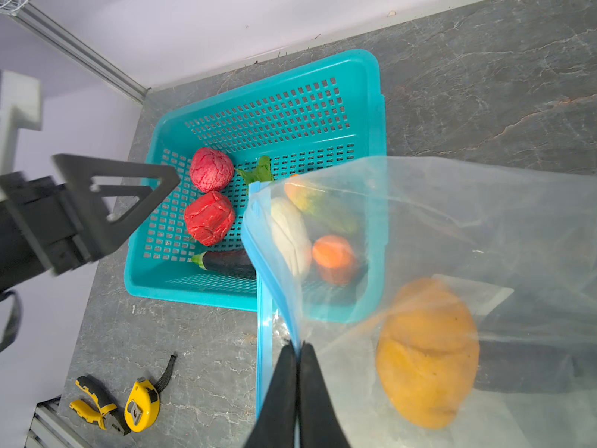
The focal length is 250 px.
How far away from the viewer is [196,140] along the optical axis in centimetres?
42.6

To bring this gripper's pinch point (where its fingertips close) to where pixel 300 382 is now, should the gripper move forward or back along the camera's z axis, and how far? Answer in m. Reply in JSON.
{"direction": "back", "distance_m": 0.021}

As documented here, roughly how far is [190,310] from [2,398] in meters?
0.437

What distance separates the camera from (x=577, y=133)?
0.258 m

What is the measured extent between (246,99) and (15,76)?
0.218 metres

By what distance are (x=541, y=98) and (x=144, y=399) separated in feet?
2.147

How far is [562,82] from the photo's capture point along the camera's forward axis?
271mm

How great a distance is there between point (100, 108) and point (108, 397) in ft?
1.939

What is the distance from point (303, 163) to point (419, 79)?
0.191m

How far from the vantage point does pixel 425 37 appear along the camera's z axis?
1.144 feet

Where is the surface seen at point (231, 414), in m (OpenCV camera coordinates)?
(-0.094, 0.247, 0.356)

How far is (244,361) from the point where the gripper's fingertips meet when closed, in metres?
0.309

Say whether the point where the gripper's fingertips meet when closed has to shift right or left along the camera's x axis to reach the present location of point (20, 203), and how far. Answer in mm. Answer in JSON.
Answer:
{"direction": "left", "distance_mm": 167}

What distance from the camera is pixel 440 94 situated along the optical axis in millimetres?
324

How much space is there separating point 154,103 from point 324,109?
519 mm

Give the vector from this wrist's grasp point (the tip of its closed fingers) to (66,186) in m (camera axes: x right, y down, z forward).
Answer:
(-0.147, -0.070, 0.063)

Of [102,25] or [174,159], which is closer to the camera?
[174,159]

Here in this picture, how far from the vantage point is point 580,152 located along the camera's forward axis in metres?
0.254

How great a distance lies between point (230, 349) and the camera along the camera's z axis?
1.239 ft

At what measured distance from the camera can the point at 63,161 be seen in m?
0.157

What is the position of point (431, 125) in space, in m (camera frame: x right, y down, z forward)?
(0.170, -0.119, 0.321)

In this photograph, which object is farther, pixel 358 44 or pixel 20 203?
pixel 358 44

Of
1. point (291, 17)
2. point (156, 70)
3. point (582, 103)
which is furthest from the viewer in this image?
point (156, 70)

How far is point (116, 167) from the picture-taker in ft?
0.598

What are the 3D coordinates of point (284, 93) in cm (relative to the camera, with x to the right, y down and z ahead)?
(-1.8, -15.8, 31.8)

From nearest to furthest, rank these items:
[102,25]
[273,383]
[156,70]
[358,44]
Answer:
[273,383]
[358,44]
[102,25]
[156,70]
